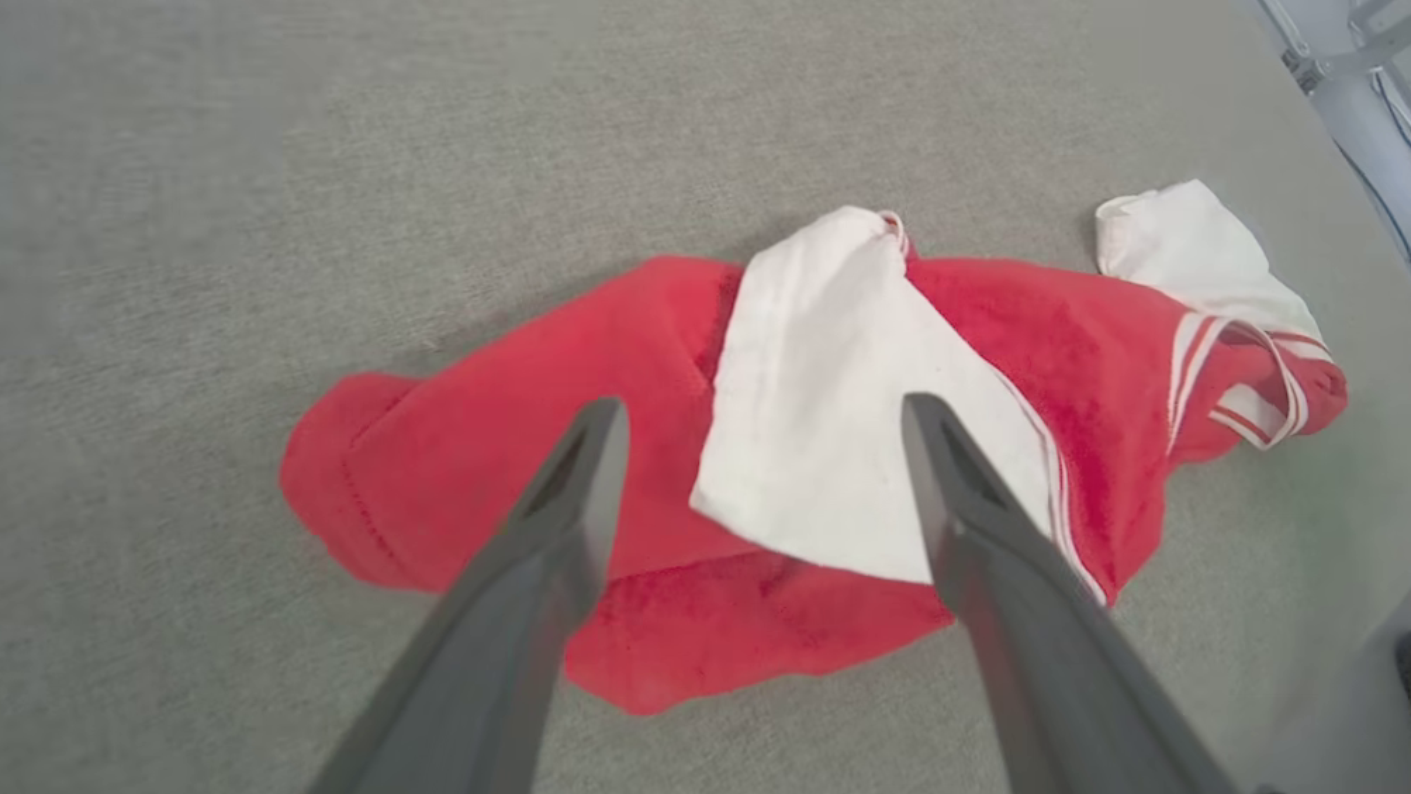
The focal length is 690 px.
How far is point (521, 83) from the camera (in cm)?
26.7
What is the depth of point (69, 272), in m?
0.193
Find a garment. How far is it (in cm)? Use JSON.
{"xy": [469, 449], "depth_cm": 16.6}
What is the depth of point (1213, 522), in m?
0.321
